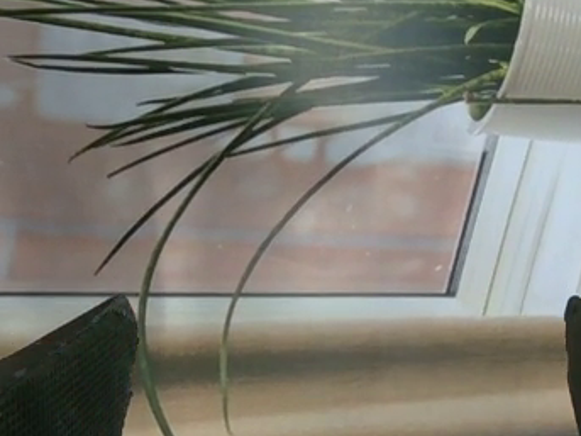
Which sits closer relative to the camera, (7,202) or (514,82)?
(7,202)

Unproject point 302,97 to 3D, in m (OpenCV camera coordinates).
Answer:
(0.003, -0.027, 0.166)

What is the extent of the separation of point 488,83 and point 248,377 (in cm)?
9.6

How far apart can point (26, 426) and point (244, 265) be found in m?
0.083

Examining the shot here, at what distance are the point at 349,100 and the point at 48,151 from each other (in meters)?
0.067

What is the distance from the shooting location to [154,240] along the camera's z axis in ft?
0.547

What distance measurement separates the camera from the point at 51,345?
0.118 metres

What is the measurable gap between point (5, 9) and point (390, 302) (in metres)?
0.115

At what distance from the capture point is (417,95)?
176 mm

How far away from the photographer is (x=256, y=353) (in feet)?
0.614

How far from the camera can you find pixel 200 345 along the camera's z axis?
7.10 inches

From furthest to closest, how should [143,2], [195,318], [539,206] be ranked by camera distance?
[539,206]
[195,318]
[143,2]

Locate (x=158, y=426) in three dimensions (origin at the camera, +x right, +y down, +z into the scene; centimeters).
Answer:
(-3.2, 5.2, 18.5)

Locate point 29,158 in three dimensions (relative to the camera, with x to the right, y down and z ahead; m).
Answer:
(-0.052, -0.012, 0.151)

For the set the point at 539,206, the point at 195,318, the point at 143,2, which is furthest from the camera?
the point at 539,206

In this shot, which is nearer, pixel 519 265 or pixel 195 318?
pixel 195 318

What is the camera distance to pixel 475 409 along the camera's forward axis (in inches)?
8.76

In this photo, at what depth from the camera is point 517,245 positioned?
0.204m

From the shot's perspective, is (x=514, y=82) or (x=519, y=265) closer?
(x=514, y=82)

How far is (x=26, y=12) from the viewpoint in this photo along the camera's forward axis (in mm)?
142

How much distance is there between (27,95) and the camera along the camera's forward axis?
0.482 ft

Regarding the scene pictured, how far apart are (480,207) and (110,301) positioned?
0.099 m

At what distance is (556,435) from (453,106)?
0.127 meters
